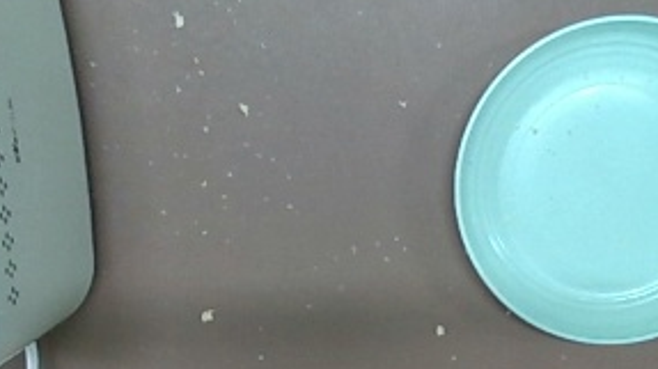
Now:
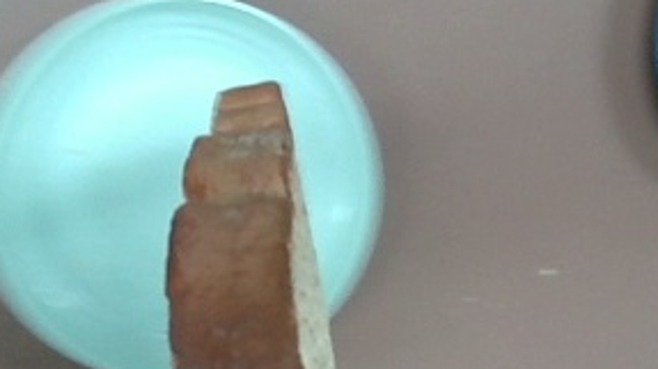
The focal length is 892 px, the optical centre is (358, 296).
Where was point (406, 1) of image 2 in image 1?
out of view
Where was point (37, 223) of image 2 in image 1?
[495, 180]
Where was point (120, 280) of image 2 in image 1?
[542, 243]
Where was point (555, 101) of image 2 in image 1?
out of view
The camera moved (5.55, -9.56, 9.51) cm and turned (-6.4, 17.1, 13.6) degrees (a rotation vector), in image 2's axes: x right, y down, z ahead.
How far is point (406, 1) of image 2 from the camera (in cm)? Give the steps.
In image 1: out of view, so can't triangulate
Depth by eye ≈ 48.5 cm
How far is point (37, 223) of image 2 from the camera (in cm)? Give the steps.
In image 1: (495, 180)
Lens distortion: small
Corrected for the turn = (495, 180) rotated by (6.4, -17.1, -13.6) degrees = (185, 78)
Shift in x = 185 - 37 = 148 px
Pixels from centre = 185 - 358 = -173 px
Depth = (focal length * move right - pixels from centre * move ahead) / shift = (892 * 5.55 - (-173) * 9.51) / 148 = (4950.6 - (-1645.23)) / 148 = 6595.83 / 148 = 44.6 cm
